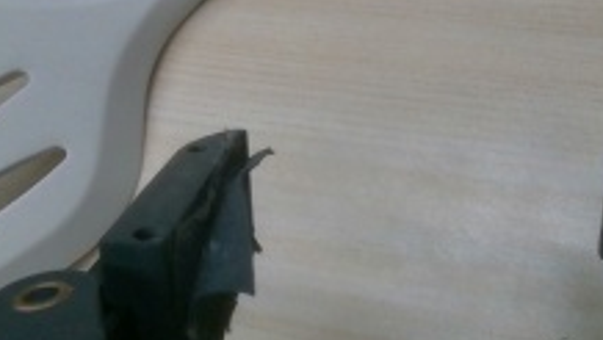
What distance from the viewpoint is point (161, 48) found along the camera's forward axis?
17.5 cm

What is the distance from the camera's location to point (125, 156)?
162 mm

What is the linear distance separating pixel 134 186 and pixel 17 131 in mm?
39

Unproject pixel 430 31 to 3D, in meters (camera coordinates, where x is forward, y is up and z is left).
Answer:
(0.154, 0.037, -0.034)

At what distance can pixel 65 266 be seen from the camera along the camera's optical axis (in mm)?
155

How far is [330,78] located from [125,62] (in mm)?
60

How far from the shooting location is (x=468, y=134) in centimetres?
14.0

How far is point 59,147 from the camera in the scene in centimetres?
16.9

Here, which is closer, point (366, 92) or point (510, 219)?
point (510, 219)

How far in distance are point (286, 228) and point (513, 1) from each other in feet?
0.273

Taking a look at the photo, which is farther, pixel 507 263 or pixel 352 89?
pixel 352 89

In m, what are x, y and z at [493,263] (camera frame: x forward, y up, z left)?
(0.128, -0.020, -0.042)

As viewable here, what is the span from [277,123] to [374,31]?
1.41 inches

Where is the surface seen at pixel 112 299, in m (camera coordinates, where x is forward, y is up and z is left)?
(0.070, -0.014, 0.021)

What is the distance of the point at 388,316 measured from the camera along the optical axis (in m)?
0.129

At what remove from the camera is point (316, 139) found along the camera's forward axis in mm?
150

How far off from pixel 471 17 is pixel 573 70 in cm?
3.0

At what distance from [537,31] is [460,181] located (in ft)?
0.150

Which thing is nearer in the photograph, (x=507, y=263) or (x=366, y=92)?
(x=507, y=263)

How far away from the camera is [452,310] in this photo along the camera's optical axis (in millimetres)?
126

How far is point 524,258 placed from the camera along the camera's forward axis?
0.126 metres
